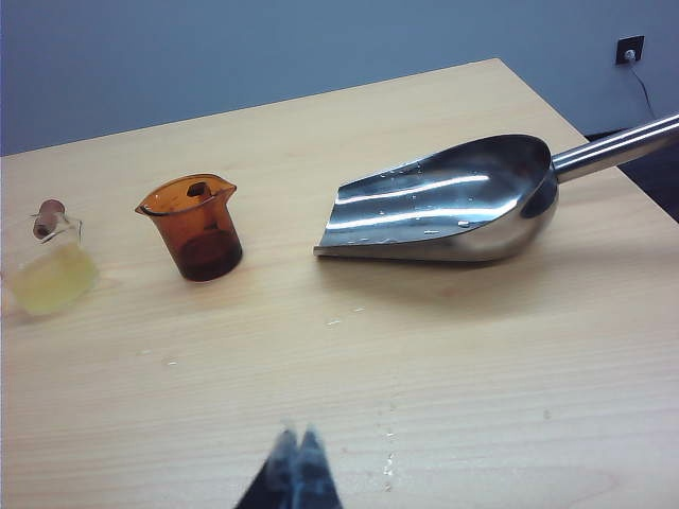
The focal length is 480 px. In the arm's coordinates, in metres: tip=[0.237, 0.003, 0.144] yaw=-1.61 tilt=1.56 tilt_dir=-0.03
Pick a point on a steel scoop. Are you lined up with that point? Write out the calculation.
Steel scoop: pixel (474, 200)
Spot straight below the gripper: below the image
Offset right in the image ≈ 0.079 m
Offset up in the image ≈ 0.244 m
Image right, in the arm's axes = (cos(yaw), sin(yaw)) = (cos(-1.61), sin(-1.61)) = (-0.039, -0.999)
Image up, in the arm's axes = (-sin(yaw), cos(yaw)) = (0.999, -0.039)
Move = offset right · image right + offset up · image up = 0.079 · (-0.039, -0.999) + 0.244 · (0.999, -0.039) = (0.241, -0.088) m
Goal = tip + move = (0.237, 0.003) + (0.241, -0.088) = (0.478, -0.085) m
Length of the move = √(0.241² + (-0.088)²) = 0.257 m
Lined up (within 0.02 m)? 0.257 ≥ 0.02, so no
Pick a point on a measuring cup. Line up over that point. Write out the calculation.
Measuring cup: pixel (187, 209)
Spot straight below the gripper: below the image
Offset right in the image ≈ -0.113 m
Offset up in the image ≈ 0.227 m
Image right, in the arm's axes = (cos(yaw), sin(yaw)) = (cos(-1.61), sin(-1.61)) = (-0.039, -0.999)
Image up, in the arm's axes = (-sin(yaw), cos(yaw)) = (0.999, -0.039)
Move = offset right · image right + offset up · image up = -0.113 · (-0.039, -0.999) + 0.227 · (0.999, -0.039) = (0.231, 0.104) m
Goal = tip + move = (0.237, 0.003) + (0.231, 0.104) = (0.468, 0.107) m
Length of the move = √(0.231² + 0.104²) = 0.253 m
Lined up before moving (within 0.02 m)? 0.253 ≥ 0.02, so no
